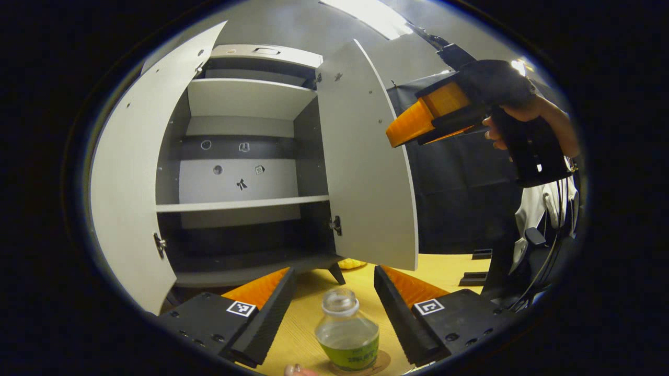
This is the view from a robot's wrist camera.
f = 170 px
what is distance of the spot at (268,202) to the camera
A rough figure will do.
Answer:
15 in
What's the camera's distance to the spot at (282,274)? A rough figure will do.
Answer:
5 in
For this image, determine the depth of the spot at (239,82). A rough figure will do.
Answer:
15 in
depth of the spot at (316,170)
A rough figure will do.
Answer:
22 in
I'm trying to tell which is farther from the camera, the spot at (403,246) or the spot at (277,221).
Answer:
The spot at (277,221)
What depth does the camera see the spot at (244,301) at? A rough figure will do.
Answer:
3 in
If you measured straight from the spot at (244,301) to the spot at (268,202) with a ruler, what would you get? A rough figure will do.
Answer:
12 in
If you stretched a string from the spot at (277,221) straight to the spot at (239,82), how long would it be? A rough figure will do.
Answer:
24 in
